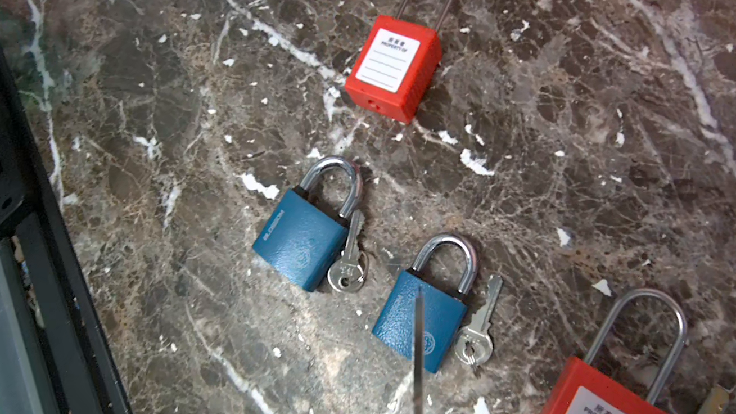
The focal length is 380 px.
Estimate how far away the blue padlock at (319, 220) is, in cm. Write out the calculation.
Actual size ≈ 4.3 cm
Opposite edges: (283, 197), (346, 237)
Size in the image = √((346 − 283)² + (237 − 197)²) = 75 px
Distance = focal length × actual size ÷ size in the image = 380 × 4.3 ÷ 75 = 21.8 cm
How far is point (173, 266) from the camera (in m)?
0.245
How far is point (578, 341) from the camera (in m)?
0.177
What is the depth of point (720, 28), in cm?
18.8
